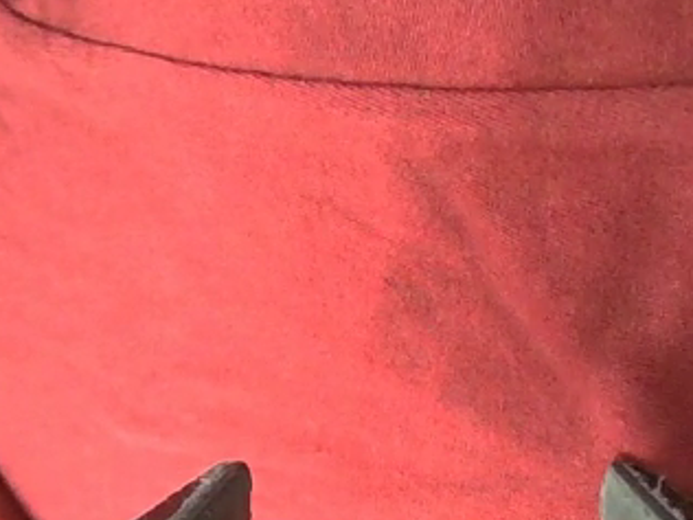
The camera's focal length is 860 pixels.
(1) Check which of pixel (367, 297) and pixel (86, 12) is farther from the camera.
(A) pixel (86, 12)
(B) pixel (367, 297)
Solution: (A)
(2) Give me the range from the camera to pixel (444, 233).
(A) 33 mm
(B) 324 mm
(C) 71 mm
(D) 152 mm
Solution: (D)
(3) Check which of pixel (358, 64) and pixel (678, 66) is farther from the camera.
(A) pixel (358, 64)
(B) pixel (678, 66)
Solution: (A)
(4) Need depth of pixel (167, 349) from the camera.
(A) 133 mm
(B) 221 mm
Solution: (B)
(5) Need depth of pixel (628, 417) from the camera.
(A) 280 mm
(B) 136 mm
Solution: (B)
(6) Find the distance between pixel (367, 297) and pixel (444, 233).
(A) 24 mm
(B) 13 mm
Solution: (A)
